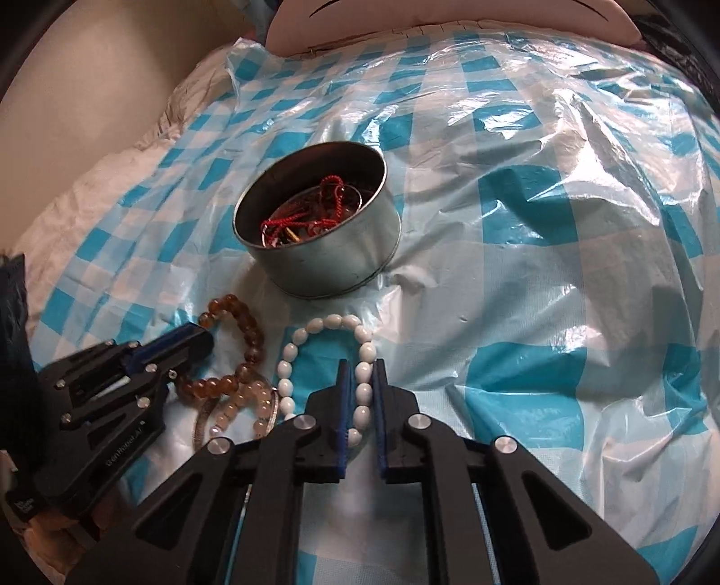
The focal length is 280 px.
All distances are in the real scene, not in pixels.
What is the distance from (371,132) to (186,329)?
0.219 m

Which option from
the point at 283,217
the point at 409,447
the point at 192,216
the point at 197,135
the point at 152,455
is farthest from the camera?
the point at 197,135

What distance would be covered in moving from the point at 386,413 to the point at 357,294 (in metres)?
0.082

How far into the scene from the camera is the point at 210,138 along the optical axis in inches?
15.44

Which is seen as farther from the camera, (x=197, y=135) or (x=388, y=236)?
(x=197, y=135)

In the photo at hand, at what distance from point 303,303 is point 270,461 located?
0.109 metres

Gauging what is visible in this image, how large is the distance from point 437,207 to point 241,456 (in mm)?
165

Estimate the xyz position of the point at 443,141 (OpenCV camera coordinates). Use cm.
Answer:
(6.3, -12.4, 18.2)

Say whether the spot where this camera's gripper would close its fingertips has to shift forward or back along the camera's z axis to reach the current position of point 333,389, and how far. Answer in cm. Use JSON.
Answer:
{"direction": "back", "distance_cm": 2.9}

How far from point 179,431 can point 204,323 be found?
2.94 inches

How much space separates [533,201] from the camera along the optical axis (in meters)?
0.126

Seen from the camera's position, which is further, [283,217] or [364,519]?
[283,217]

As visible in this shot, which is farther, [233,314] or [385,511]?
[233,314]

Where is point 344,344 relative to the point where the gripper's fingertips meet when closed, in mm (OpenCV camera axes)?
(-10, -15, 8)

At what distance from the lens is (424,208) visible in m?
0.168

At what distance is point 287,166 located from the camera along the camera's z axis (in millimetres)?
175

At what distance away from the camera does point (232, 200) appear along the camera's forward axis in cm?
23.3

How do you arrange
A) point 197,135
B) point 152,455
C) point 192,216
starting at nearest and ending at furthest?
point 152,455 < point 192,216 < point 197,135

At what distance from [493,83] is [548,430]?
340 millimetres

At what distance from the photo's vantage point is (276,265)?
13.9 cm

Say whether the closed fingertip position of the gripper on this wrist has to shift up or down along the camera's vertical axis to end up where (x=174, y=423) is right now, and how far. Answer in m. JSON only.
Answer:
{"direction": "down", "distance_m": 0.036}

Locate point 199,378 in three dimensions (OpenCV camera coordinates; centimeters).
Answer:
(-10.3, 4.9, 15.0)

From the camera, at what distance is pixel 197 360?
0.141 meters

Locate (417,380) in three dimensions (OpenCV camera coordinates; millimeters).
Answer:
(25, 35, 119)

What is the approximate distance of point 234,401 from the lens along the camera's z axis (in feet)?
0.443

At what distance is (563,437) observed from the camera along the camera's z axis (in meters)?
0.076

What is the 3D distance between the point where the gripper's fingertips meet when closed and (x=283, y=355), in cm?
4.6
